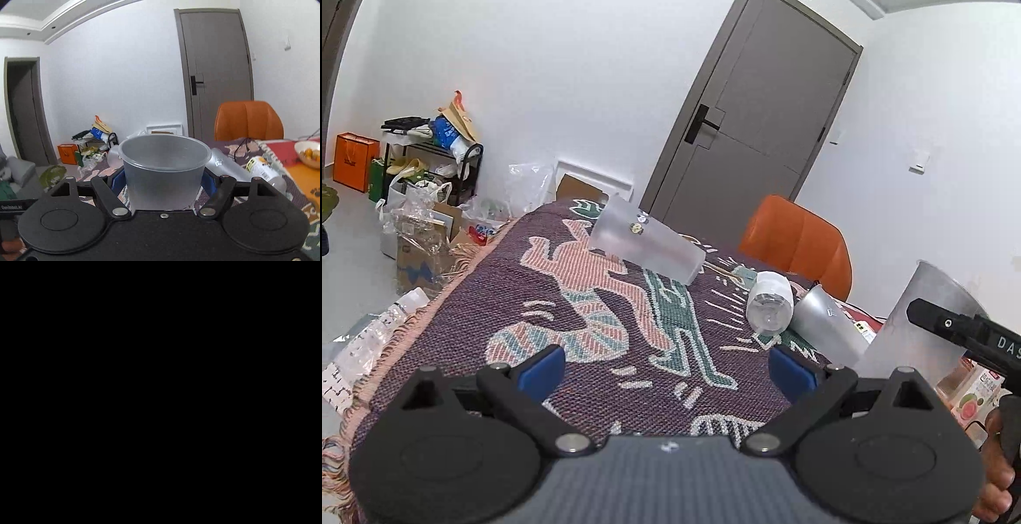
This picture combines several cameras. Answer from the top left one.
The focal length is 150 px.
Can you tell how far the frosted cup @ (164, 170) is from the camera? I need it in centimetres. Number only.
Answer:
9.1
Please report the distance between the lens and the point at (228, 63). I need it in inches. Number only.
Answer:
60.9
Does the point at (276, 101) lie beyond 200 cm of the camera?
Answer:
no
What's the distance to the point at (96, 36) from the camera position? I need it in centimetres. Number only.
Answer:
165.9
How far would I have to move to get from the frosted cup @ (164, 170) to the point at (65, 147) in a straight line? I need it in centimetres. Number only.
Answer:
260.2
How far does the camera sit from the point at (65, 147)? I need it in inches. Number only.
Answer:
82.8
